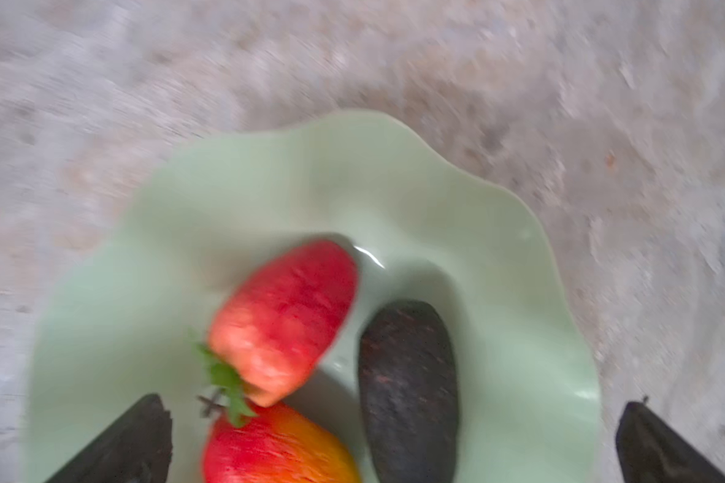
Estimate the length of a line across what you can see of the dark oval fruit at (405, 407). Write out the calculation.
Actual size ~ 4.7 cm
Endpoints: (361, 410), (458, 404)
Apparent size = sqrt((458 - 361)**2 + (410 - 404)**2) = 97 px
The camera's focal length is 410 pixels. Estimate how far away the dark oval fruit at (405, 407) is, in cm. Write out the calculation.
Distance from the camera = focal length * actual size / apparent size = 410 * 4.7 / 97 = 19.9 cm
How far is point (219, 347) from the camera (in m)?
0.179
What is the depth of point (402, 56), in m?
0.234
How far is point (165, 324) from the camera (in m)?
0.195
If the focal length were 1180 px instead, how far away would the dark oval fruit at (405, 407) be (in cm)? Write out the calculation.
Distance from the camera = focal length * actual size / apparent size = 1180 * 4.7 / 97 = 57.2 cm
